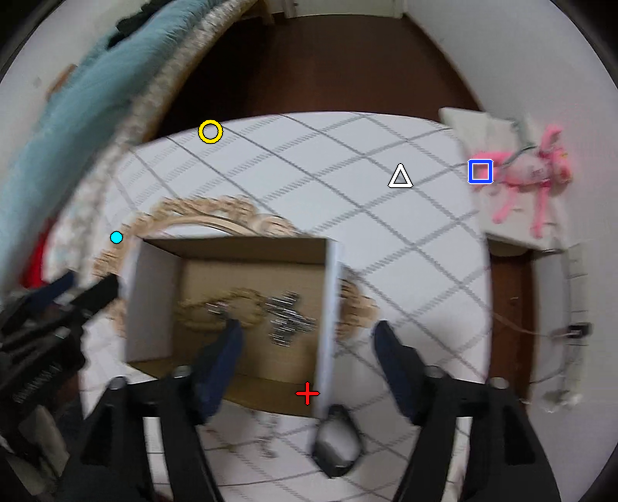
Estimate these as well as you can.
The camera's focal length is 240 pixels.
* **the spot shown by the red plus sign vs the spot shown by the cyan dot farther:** the spot shown by the cyan dot
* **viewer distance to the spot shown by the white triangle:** 0.235 m
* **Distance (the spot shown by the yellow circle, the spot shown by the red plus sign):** 0.349 m
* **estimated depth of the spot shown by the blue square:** 0.453 m
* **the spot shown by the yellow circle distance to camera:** 0.288 m
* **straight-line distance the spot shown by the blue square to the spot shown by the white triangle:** 0.423 m
